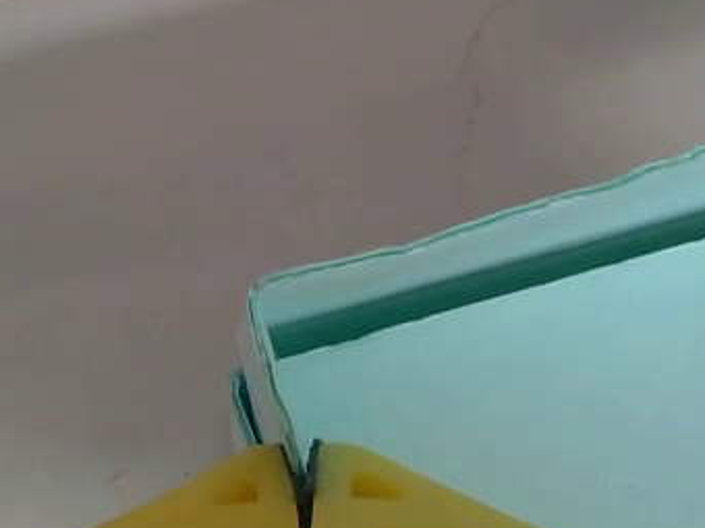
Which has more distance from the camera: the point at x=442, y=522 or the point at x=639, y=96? point at x=639, y=96
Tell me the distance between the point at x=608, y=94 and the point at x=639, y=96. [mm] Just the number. 11
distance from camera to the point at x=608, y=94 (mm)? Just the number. 255
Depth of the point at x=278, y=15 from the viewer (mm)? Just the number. 230
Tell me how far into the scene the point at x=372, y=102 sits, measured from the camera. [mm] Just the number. 231
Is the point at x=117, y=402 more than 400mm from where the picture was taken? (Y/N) N
